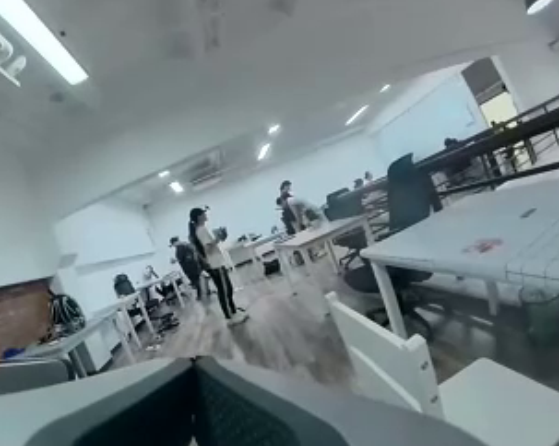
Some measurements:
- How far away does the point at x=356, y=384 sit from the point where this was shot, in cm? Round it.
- approx. 161 cm
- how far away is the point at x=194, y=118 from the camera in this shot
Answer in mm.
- approx. 3300 mm
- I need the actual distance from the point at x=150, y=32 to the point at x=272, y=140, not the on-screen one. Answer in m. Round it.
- approx. 3.45 m
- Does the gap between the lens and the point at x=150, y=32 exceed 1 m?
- yes
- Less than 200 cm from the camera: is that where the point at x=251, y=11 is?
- no
